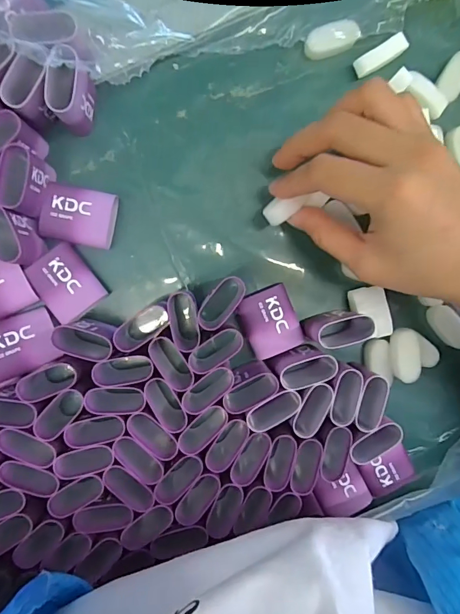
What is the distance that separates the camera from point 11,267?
9.86 inches

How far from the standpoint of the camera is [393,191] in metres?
0.184

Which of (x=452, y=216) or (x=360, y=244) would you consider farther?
(x=360, y=244)

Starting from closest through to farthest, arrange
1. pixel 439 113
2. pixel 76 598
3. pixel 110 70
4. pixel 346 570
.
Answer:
pixel 346 570 → pixel 76 598 → pixel 110 70 → pixel 439 113

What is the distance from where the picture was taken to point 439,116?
0.868ft

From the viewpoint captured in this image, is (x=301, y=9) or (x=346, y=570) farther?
(x=301, y=9)

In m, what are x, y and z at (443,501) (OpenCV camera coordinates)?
(0.146, 0.132, 0.280)

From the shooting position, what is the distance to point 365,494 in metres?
0.278

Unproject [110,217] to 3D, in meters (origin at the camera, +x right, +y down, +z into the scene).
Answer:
(-0.074, -0.055, 0.254)

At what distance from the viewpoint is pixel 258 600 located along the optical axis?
15.9 cm

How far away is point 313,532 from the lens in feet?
0.622

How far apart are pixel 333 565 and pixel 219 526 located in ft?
0.335

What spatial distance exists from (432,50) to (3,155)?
0.278 meters

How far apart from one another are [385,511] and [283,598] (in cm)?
11.9

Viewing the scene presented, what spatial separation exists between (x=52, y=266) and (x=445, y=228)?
0.713 feet

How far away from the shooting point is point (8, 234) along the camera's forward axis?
225 millimetres

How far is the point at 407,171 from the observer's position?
7.38 inches

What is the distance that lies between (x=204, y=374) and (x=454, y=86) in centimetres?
24.3

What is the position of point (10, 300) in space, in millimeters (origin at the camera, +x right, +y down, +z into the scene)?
(-136, -4, 254)

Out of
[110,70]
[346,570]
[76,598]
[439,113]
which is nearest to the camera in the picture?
[346,570]

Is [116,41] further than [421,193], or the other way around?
[116,41]

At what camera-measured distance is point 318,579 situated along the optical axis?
0.162 m

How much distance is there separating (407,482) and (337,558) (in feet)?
0.393
